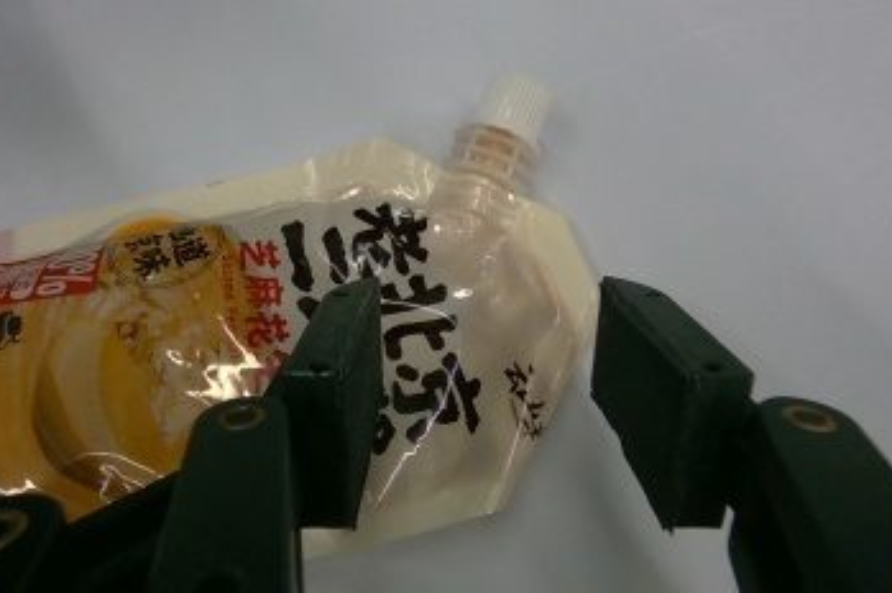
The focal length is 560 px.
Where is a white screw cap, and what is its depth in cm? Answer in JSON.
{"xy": [515, 103], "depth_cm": 13.5}
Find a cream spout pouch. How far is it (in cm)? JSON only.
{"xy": [111, 318], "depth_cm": 11.4}
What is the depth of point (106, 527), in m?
0.061
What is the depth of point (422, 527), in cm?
10.7
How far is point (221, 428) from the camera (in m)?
0.065
